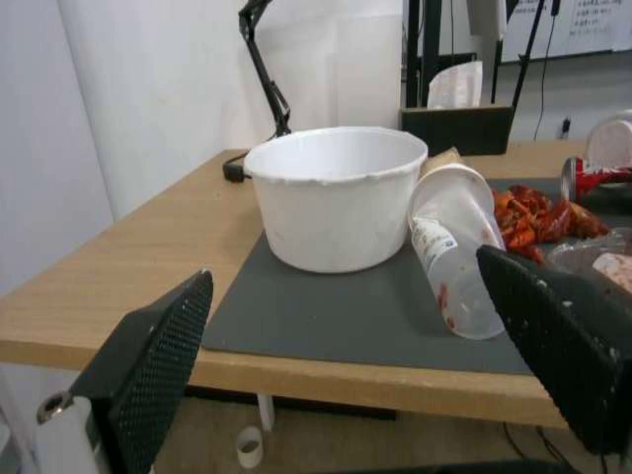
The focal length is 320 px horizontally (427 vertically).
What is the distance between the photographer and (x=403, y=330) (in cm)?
28.1

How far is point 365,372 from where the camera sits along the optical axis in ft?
0.816

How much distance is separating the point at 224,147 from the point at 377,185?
686 millimetres

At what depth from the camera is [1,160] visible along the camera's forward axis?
0.704 m

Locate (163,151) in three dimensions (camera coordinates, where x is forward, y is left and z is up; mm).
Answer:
(935, 446, 200)

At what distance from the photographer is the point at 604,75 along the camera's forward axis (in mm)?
2388

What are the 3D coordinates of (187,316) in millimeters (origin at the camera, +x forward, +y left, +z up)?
(98, 39, -17)

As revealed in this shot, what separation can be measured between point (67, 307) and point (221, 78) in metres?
0.621

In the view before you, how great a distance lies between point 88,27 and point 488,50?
2.474 meters

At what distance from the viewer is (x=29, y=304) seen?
1.171 ft

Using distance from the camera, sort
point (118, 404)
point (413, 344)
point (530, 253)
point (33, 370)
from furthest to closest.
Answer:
point (33, 370) → point (530, 253) → point (413, 344) → point (118, 404)

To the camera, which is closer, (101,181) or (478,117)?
(478,117)

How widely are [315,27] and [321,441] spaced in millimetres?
932

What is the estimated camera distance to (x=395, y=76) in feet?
2.392

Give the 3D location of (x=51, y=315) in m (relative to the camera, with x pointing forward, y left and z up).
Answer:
(0.339, 0.284, -0.059)

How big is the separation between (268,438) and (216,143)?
74.1 centimetres

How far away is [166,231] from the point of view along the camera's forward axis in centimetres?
49.7

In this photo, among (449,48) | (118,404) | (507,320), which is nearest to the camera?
(118,404)

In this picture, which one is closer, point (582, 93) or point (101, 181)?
point (101, 181)

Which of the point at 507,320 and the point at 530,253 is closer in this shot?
the point at 507,320

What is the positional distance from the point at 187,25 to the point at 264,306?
2.391 ft

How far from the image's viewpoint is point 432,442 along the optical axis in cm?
103.5

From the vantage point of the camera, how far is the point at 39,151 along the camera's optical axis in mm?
774
